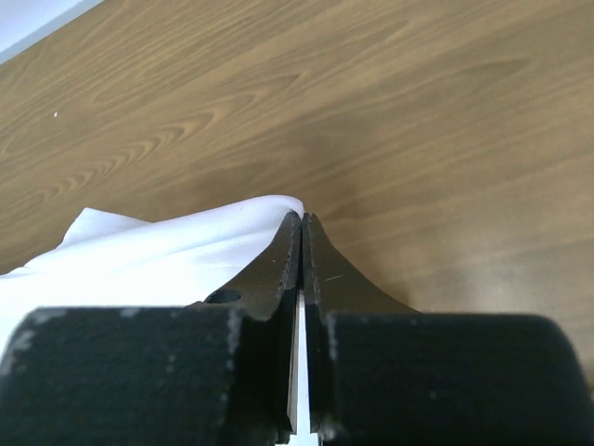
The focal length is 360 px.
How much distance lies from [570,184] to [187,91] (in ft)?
1.11

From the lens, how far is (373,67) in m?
0.30

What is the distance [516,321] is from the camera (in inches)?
1.57

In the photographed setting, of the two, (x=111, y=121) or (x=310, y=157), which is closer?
(x=310, y=157)

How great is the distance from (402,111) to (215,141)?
17.2 cm

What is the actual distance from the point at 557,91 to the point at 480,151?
65 millimetres

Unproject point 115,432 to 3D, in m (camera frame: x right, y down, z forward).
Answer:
(-0.019, 0.021, 0.036)

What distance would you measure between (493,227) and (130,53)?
0.39m

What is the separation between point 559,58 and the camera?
0.26m

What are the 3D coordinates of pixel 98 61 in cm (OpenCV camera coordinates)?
(-22.5, -18.0, 40.5)

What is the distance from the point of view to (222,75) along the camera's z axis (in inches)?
13.76

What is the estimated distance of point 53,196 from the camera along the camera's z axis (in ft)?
1.38

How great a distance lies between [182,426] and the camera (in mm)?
37

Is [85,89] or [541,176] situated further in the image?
[85,89]

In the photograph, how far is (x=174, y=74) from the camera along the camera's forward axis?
14.53 inches

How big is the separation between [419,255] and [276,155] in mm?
150

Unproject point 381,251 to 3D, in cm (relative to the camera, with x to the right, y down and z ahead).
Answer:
(6.6, 2.3, 29.4)

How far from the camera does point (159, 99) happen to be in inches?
14.70

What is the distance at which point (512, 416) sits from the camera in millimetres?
37

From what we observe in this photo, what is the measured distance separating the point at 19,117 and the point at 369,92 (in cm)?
43.5

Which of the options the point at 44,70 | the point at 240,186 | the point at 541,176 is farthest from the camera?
the point at 44,70

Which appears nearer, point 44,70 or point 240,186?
point 240,186

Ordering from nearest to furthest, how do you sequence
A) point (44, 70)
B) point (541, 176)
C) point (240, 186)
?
point (541, 176) < point (240, 186) < point (44, 70)
